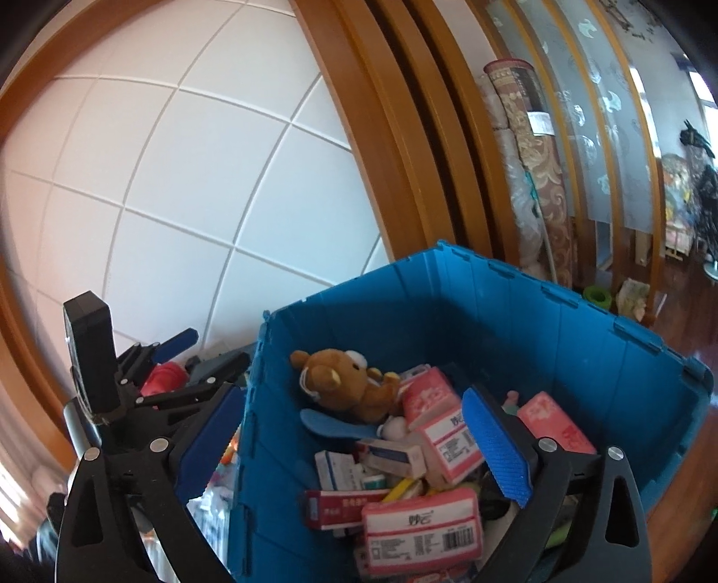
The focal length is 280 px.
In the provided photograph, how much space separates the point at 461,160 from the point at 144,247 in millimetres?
1012

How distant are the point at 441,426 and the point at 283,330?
1.146 ft

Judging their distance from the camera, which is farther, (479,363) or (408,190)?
(408,190)

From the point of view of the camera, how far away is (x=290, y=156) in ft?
2.357

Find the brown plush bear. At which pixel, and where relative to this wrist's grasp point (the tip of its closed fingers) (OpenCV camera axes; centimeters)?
(345, 381), offset (-1.5, 9.0, 32.2)

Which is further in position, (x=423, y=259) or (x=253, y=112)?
(x=253, y=112)

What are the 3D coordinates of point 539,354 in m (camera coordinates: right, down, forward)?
(0.256, 0.067, 0.316)

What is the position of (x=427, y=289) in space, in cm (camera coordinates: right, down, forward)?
(15.9, -3.6, 58.7)

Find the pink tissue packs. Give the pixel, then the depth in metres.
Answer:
(421, 529), 0.188 metres

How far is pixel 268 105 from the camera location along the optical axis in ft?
2.097

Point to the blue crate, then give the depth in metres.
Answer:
(517, 314), 0.353 metres

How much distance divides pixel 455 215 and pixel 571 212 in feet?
1.976

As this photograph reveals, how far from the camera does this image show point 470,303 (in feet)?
1.584

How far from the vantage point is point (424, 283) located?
22.92 inches

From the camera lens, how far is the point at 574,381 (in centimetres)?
25.1

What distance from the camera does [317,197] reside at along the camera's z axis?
0.784m

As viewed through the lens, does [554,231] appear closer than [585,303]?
No

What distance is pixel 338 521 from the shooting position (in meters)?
0.217

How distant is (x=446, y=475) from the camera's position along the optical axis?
258 millimetres

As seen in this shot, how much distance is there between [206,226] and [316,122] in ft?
1.501
